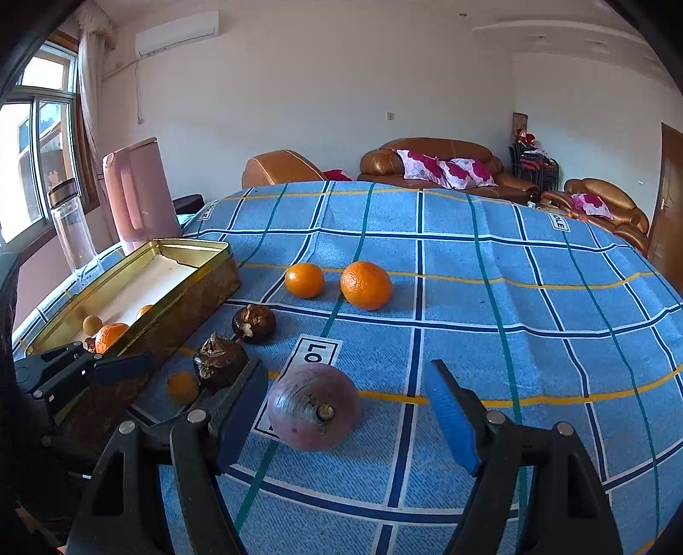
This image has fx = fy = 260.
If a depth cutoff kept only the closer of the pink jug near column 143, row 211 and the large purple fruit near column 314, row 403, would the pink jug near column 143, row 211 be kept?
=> no
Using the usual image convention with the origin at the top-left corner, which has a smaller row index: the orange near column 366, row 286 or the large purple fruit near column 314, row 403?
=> the orange
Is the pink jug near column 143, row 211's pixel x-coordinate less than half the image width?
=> yes
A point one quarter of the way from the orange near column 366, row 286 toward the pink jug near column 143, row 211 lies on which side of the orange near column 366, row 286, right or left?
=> left
